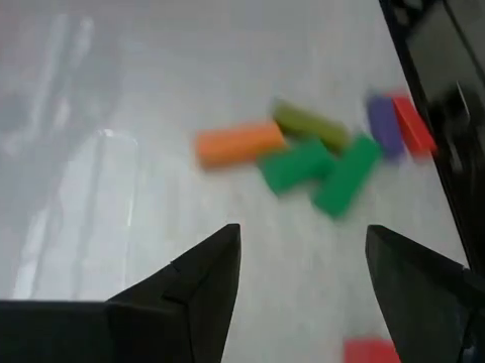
Prompt: Whats the length of the orange bar at x=228, y=146
Response: 2.9in

Prompt: Can I get the width of the green block at x=338, y=190?
Response: 1.1in

Prompt: Is the orange bar at x=228, y=146's width under 2in? (Y/N)
Response: Y

Prompt: Next, the distance between the orange bar at x=228, y=146 and the green block at x=338, y=190.
Response: 3.8in

Prompt: Find the depth of the green block at x=338, y=190.
Response: 10.7in

